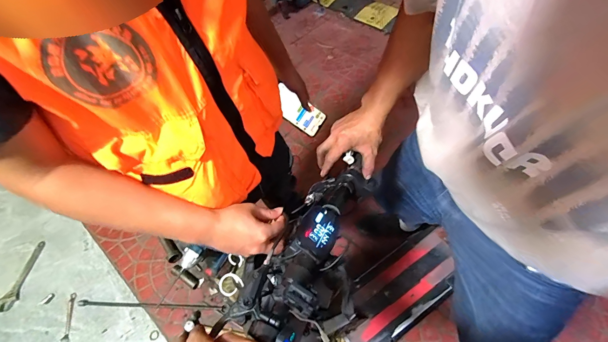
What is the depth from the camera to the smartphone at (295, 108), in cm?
81.1
